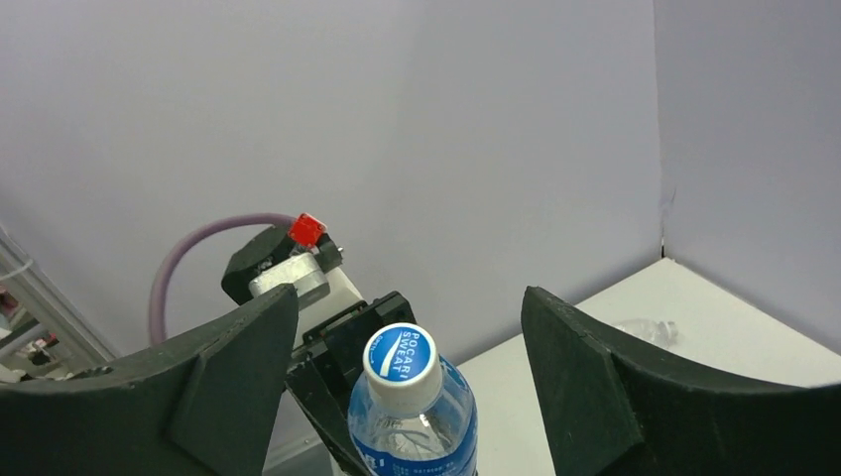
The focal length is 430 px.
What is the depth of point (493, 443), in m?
0.731
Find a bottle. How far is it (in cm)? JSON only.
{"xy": [413, 421], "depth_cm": 17.8}
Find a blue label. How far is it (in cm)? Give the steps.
Location: (398, 354)
Opposite edges: (379, 374), (420, 333)
Span in pixels = √((420 − 379)² + (374 − 333)²) = 58 px
Actual span ≈ 2.3 cm
Depth = focal length × actual span ÷ span in pixels = 430 × 2.3 ÷ 58 = 17.1 cm
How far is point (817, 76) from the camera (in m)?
0.543
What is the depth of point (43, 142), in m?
0.515
